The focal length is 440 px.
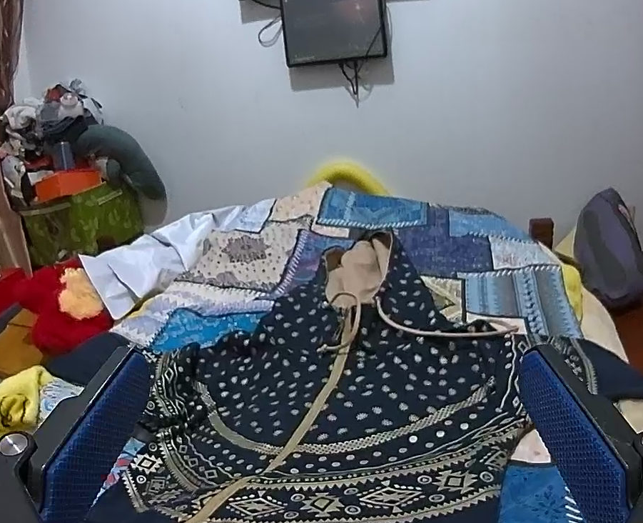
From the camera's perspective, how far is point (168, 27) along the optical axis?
1.672m

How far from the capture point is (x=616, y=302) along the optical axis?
1.370m

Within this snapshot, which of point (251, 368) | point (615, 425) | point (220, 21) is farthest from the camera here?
point (220, 21)

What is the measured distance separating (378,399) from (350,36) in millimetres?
1422

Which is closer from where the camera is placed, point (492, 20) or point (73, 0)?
point (492, 20)

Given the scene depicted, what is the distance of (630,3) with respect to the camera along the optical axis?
1.206m

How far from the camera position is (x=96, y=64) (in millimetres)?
1802

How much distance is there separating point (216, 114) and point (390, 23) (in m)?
0.836

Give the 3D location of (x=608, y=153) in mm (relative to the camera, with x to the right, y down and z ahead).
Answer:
(1188, -420, 1491)

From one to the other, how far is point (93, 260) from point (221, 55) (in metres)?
1.184

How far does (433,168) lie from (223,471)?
59.79 inches

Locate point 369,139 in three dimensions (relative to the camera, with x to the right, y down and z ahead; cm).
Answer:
(19.3, -48.9, 171.4)

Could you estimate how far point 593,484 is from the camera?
68mm

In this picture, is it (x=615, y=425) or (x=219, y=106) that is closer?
(x=615, y=425)

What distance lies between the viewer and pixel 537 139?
154.8 centimetres

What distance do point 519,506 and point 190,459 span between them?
0.366 m

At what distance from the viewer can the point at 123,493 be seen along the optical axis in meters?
0.437

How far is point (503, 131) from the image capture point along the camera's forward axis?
5.152ft

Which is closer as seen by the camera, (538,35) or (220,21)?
(538,35)

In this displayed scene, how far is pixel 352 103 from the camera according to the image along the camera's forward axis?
1667 millimetres

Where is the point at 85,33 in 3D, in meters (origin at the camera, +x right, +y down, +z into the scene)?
(-1.203, -1.101, 1.746)

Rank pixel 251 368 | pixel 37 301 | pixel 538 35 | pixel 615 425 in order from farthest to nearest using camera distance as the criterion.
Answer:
pixel 538 35 → pixel 37 301 → pixel 251 368 → pixel 615 425

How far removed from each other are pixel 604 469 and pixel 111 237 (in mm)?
1993
